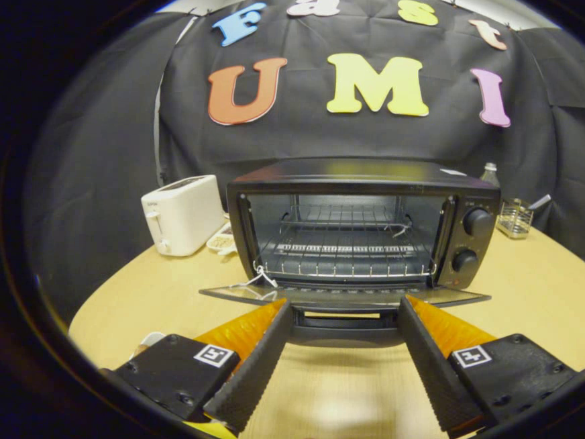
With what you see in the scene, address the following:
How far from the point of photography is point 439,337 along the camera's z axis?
73 mm

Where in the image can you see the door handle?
(345,329)

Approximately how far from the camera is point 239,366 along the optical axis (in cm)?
7.2

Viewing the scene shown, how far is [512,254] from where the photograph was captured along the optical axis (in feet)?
0.924

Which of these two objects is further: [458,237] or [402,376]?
[458,237]

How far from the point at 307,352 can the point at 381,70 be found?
86.6 cm

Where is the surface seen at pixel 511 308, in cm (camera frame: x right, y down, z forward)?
(29.7, 15.1, 16.6)

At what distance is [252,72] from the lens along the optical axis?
61.6 cm

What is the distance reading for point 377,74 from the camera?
1.790 ft

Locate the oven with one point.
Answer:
[362, 223]

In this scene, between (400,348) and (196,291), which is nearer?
(400,348)

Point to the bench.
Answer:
(545, 295)

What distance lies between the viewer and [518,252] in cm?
28.4

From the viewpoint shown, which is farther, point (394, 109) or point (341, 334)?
point (394, 109)

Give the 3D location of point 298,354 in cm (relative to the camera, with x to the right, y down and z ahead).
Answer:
(-0.4, 17.0, 20.1)

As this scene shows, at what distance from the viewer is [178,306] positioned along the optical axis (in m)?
0.300

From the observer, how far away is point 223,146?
0.704m

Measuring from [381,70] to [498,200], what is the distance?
2.220ft

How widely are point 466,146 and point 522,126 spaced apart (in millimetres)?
366

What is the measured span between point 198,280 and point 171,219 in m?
0.150
